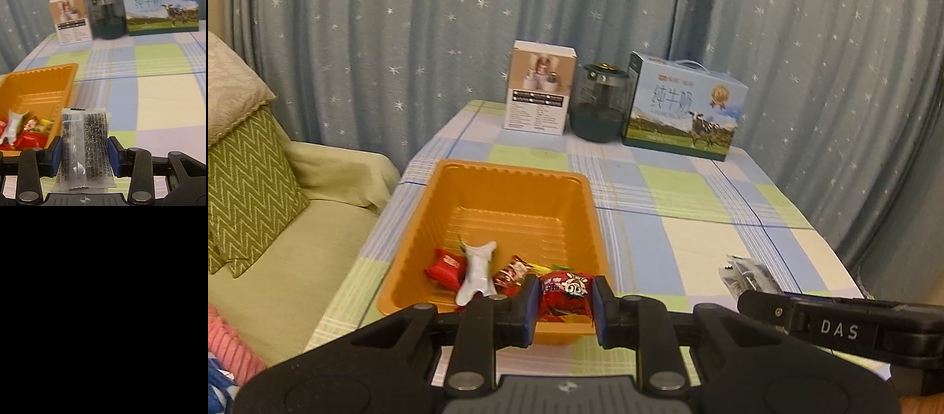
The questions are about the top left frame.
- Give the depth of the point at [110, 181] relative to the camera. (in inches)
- Approx. 5.1 in.
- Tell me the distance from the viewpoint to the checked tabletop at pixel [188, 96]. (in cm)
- Approx. 39.8 cm.
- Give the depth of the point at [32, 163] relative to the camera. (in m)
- Approx. 0.079 m.
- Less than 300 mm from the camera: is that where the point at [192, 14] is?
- No.
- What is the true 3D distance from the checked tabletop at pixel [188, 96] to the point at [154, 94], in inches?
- Approx. 3.1 in.
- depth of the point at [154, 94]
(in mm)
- Approx. 429 mm.
